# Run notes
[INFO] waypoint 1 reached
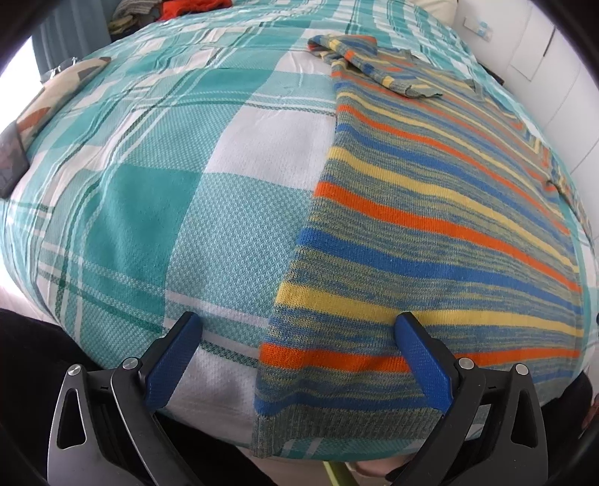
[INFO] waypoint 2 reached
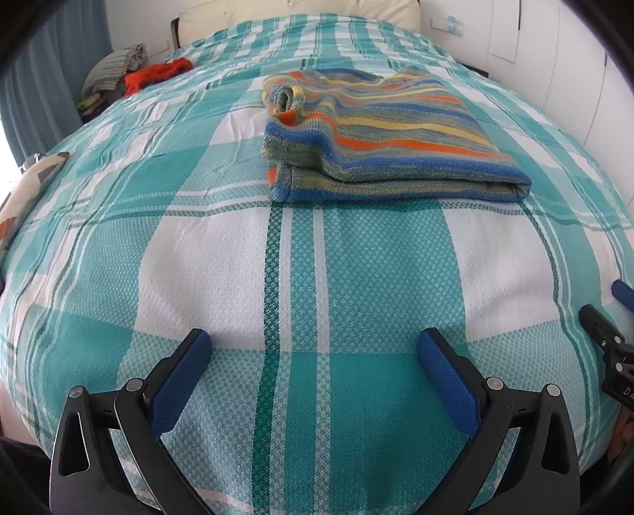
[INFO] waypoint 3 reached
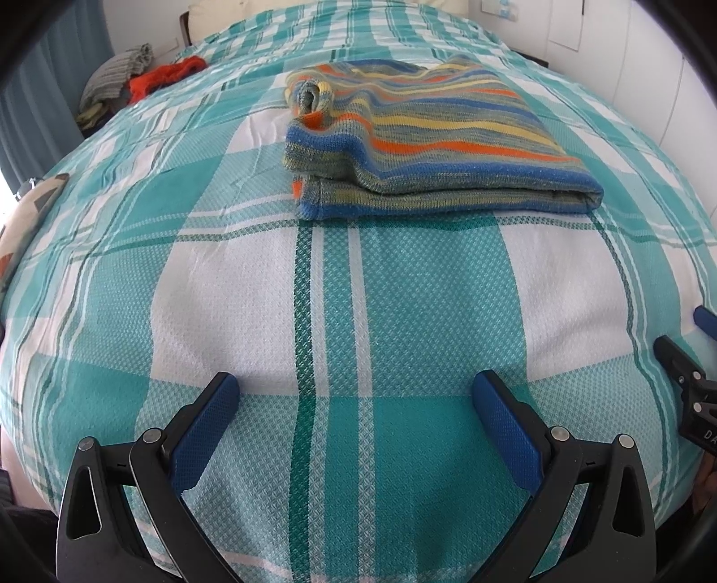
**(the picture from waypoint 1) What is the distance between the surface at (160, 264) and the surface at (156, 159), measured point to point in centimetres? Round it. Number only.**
8

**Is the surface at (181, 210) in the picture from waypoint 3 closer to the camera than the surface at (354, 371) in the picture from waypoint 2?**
Nope.

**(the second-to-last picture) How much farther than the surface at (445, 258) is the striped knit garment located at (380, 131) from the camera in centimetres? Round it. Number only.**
4

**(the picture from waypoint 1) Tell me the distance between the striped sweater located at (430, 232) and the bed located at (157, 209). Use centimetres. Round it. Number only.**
15

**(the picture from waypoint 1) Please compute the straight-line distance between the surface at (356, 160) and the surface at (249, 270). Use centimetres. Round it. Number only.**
9

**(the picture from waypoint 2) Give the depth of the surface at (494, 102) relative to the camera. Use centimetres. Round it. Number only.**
27

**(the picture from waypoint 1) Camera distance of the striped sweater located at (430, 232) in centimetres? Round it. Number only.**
11

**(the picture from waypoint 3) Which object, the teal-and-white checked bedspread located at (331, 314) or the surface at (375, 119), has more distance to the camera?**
surface at (375, 119)

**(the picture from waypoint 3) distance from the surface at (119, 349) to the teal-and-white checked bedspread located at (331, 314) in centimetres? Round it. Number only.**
11

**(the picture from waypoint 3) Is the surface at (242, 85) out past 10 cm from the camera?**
Yep.

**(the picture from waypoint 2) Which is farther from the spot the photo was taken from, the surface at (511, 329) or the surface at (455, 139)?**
surface at (455, 139)

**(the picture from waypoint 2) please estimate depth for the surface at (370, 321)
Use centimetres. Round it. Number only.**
10

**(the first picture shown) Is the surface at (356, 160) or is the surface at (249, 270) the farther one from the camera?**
surface at (356, 160)

